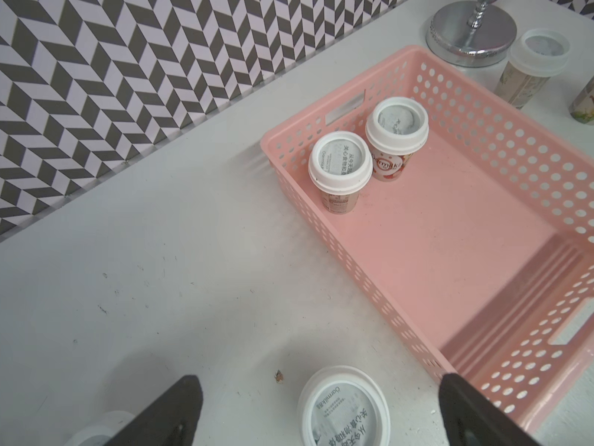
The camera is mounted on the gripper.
Q1. If you kept only the pixel columns with index above width / 2, would the yogurt cup at pixel (396, 126) still be visible?
A) yes B) no
A1. A

Q2. From the camera, which is not to the left of the other, the white-lidded cup at pixel (539, 50) or the lid at pixel (342, 160)?
A) the lid B) the white-lidded cup
A2. B

Q3. Turn the image a quarter turn anticlockwise: which of the yogurt cup at pixel (396, 126) or the white-lidded cup at pixel (539, 50) is then nearer the right-hand edge?
A) the white-lidded cup B) the yogurt cup
A3. B

Q4. Does the part of the pink basket at pixel (488, 249) lie within pixel columns width / 2 to width?
A) no B) yes
A4. B

Q5. If a scanner swept across the photo starting from its right edge, which would it reach first, the white-lidded cup at pixel (539, 50) or the lid at pixel (342, 160)?
A) the white-lidded cup B) the lid
A5. A

